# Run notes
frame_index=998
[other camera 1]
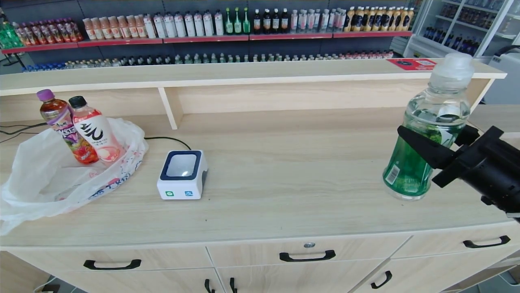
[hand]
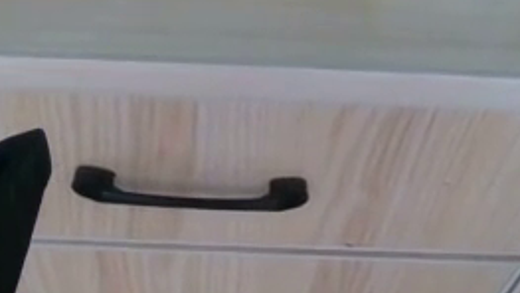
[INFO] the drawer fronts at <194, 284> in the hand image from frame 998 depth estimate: 45 cm
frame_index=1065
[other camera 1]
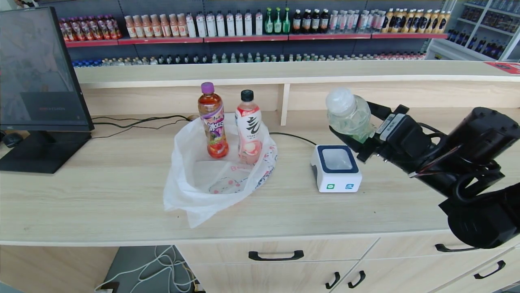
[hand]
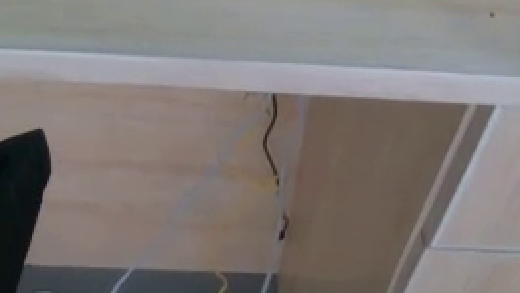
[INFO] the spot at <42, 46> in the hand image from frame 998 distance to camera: 31 cm
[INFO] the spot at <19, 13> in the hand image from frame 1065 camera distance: 34 cm
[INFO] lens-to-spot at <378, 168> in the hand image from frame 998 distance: 37 cm
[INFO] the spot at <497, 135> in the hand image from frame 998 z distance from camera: 35 cm
